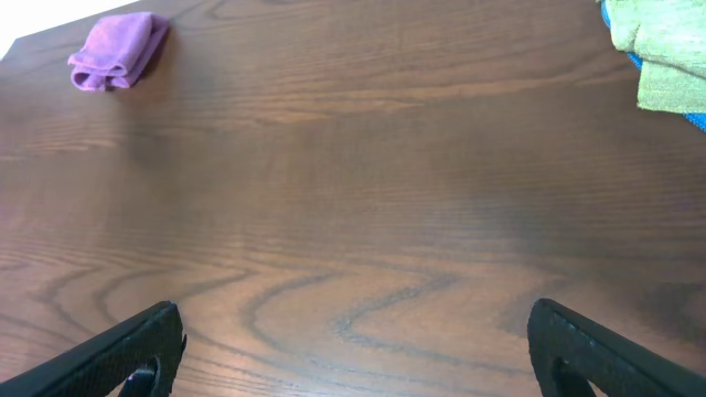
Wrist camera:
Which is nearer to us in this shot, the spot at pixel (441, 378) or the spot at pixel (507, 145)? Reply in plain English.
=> The spot at pixel (441, 378), by the look of it.
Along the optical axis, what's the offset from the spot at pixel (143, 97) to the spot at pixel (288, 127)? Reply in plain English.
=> Estimated -12.8 cm.
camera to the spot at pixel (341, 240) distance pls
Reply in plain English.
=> Looks like 34.2 cm.
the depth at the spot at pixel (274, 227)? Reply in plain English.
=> It's about 37.3 cm away.
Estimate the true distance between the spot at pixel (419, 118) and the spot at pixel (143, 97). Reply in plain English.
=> Around 43.9 cm.
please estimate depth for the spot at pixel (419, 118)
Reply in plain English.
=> Around 36.9 cm.
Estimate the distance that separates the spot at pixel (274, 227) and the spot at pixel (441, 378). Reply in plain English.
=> That's roughly 21.0 cm.
